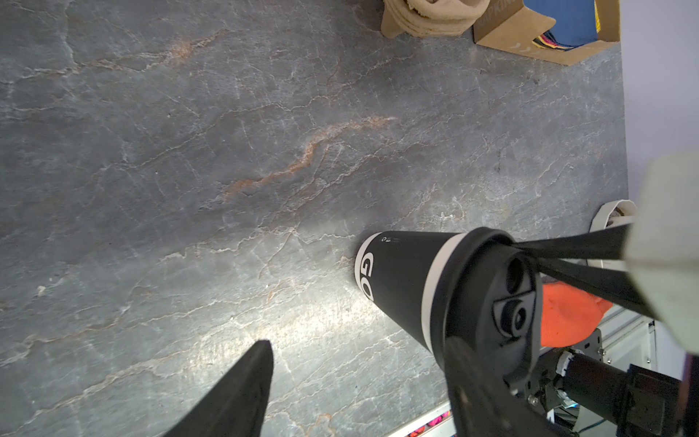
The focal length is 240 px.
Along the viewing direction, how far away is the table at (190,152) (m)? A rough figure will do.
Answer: 0.18m
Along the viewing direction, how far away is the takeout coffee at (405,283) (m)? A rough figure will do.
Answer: 0.16m
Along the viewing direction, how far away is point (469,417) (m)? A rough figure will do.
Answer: 0.08m
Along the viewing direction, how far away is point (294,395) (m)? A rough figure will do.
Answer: 0.21m
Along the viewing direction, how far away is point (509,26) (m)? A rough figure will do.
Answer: 0.27m
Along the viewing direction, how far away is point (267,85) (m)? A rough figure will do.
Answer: 0.21m
